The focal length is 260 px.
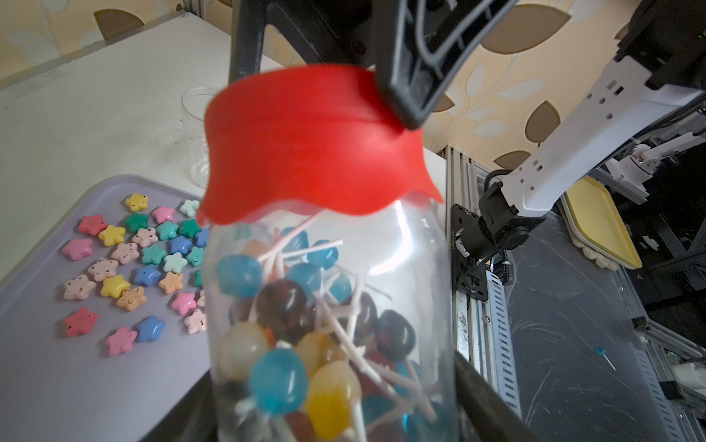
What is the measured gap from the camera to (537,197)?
0.370 meters

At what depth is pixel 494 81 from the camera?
1.947 ft

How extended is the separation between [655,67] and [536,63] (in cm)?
34.6

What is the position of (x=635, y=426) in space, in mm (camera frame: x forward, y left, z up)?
(465, -478, -325)

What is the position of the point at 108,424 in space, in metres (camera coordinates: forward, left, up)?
(0.223, 0.214, -0.165)

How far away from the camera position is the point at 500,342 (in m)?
0.443

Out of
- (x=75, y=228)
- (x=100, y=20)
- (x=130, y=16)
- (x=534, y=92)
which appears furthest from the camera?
(x=534, y=92)

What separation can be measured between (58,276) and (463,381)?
0.379 metres

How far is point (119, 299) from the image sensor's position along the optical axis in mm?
259

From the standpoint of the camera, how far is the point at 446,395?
7.2 centimetres

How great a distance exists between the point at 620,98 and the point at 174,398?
533 millimetres

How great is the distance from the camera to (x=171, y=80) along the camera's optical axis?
1.497 feet

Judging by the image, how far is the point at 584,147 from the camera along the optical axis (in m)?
0.313

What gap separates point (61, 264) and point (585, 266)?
969 mm

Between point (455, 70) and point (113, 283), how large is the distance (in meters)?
0.353

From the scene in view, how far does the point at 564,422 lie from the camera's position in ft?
1.354

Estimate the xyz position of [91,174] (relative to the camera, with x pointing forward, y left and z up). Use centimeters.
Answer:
(32.2, 33.6, 5.6)

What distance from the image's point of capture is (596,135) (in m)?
0.302

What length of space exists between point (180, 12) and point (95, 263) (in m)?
0.592

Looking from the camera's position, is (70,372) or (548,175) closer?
(70,372)

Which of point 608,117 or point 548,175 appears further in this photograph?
point 548,175

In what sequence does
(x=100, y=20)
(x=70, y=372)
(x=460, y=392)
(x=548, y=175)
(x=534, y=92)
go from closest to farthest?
(x=460, y=392)
(x=70, y=372)
(x=548, y=175)
(x=100, y=20)
(x=534, y=92)

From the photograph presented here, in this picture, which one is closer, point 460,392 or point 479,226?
point 460,392
